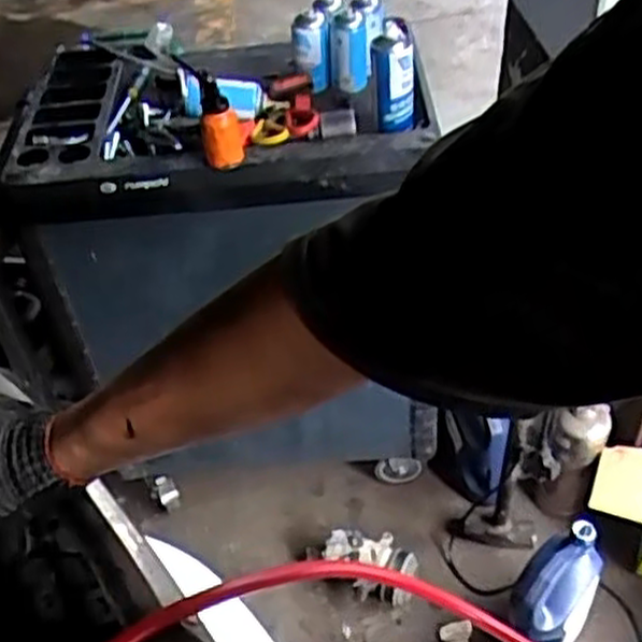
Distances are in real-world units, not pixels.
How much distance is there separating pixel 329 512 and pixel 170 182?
2.566 ft

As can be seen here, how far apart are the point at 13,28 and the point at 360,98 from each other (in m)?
0.80

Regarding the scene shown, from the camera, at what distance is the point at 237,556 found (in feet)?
5.27

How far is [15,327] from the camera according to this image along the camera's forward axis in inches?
55.96

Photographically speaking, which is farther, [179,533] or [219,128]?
[179,533]

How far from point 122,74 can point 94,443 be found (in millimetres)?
718

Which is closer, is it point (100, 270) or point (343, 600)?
point (100, 270)

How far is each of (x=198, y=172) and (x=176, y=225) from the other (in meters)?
0.10

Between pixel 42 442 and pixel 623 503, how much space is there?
1090mm

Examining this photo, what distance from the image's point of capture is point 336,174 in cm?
104.5

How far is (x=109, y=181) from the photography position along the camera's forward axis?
3.479ft

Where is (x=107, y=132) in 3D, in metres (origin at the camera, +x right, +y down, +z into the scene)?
(-0.273, -0.239, 1.070)

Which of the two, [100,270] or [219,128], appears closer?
[219,128]

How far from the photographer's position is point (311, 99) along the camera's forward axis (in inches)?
41.35

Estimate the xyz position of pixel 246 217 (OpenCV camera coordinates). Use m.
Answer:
(-0.099, -0.136, 1.118)

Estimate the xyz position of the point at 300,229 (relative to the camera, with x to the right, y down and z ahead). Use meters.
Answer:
(-0.028, -0.124, 1.147)

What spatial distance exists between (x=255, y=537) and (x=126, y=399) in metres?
1.19

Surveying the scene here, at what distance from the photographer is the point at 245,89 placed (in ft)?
3.31

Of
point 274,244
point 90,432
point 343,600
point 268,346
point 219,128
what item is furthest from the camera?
point 343,600

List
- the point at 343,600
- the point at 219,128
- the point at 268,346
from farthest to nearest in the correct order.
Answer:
the point at 343,600, the point at 219,128, the point at 268,346

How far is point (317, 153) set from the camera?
1036 mm

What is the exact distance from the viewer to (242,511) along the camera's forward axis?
157.7 cm

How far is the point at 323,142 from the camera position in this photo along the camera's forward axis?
1.04 m
